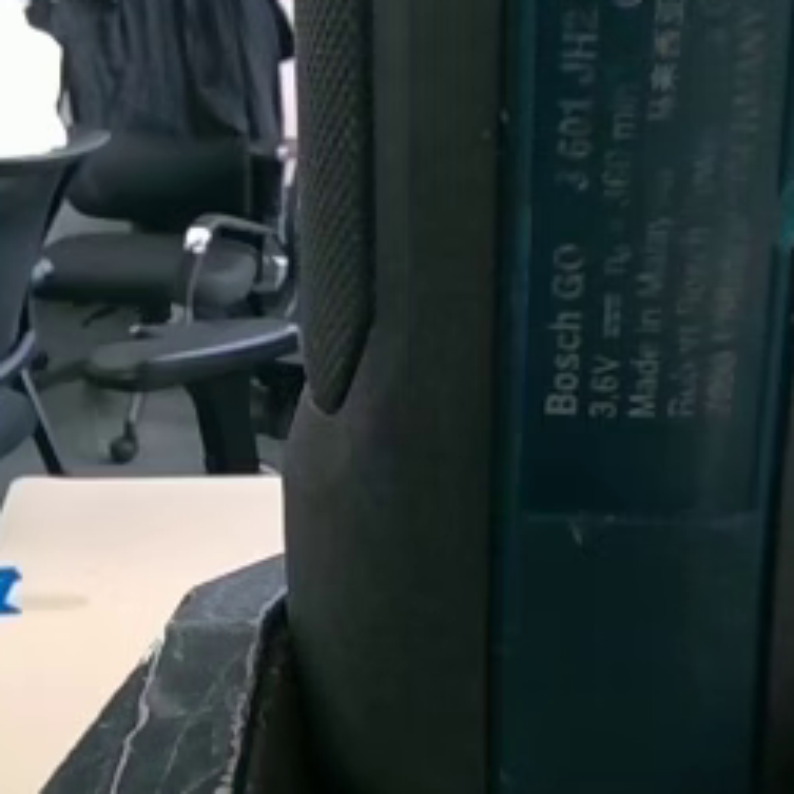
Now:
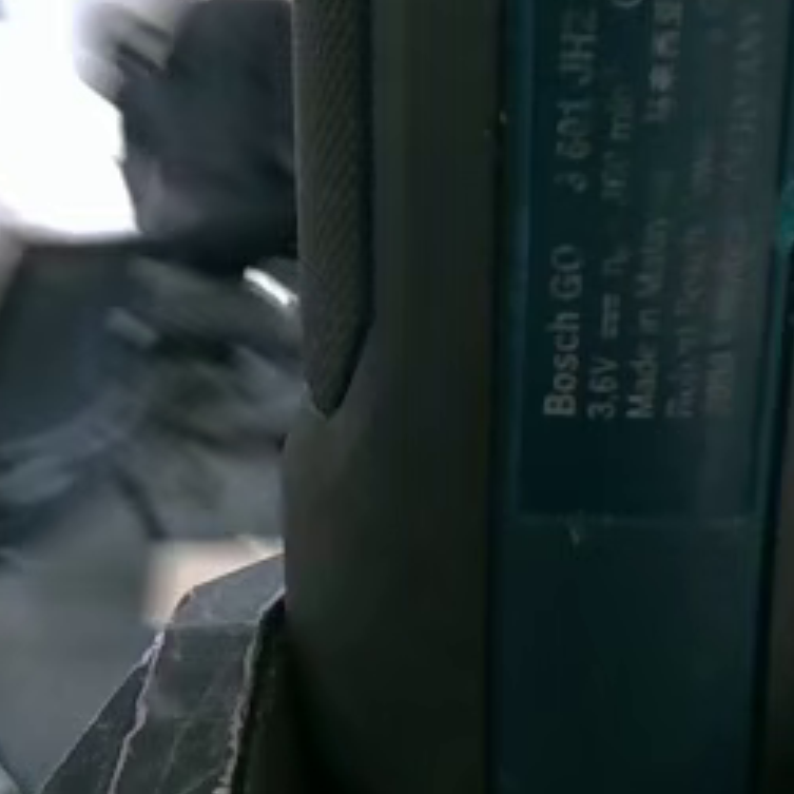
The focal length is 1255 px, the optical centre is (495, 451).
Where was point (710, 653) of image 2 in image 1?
on the gripper
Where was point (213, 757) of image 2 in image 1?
on the gripper
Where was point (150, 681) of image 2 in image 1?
on the gripper
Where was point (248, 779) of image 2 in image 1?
on the gripper
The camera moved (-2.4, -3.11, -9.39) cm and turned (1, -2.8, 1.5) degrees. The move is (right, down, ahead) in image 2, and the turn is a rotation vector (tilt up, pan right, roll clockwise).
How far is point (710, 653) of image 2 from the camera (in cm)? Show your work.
In image 1: it moves with the camera, so can't triangulate
Depth by eye ≈ 6.8 cm
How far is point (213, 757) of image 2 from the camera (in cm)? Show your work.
In image 1: it moves with the camera, so can't triangulate
Depth by eye ≈ 6.5 cm
